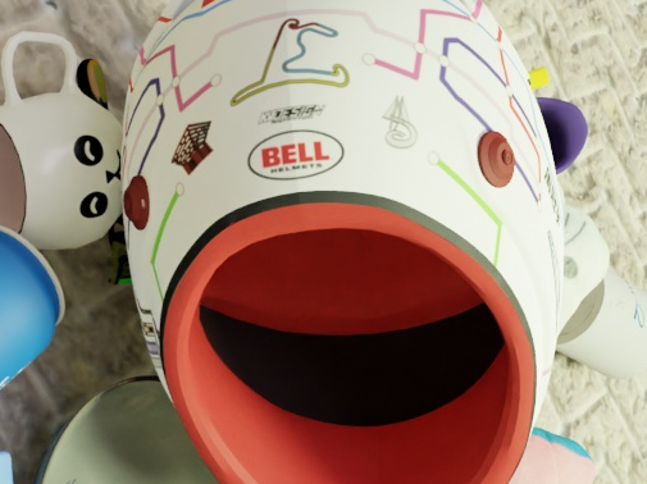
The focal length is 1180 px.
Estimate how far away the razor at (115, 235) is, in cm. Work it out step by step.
Edges: (88, 58), (124, 283)
Actual span parallel to the image plane ≈ 14.2 cm
Apparent span = √((124 - 88)² + (283 - 58)²) = 228 px
Depth = focal length · actual span / apparent span = 1180 · 14.2 / 228 = 73.5 cm
